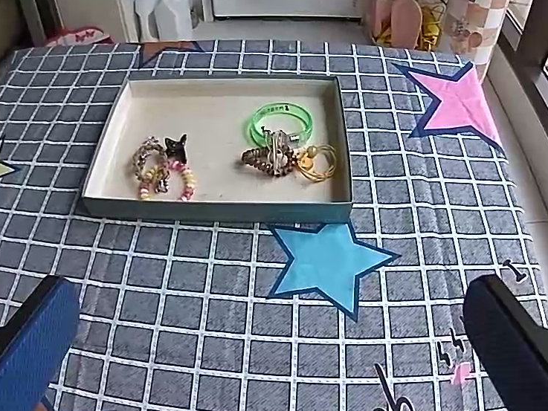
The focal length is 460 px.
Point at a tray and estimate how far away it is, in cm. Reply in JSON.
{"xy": [205, 107], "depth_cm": 60.3}
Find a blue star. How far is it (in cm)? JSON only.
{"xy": [329, 261], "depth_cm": 44.7}
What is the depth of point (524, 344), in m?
0.078
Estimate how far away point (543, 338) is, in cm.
7.7
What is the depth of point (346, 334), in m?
0.392
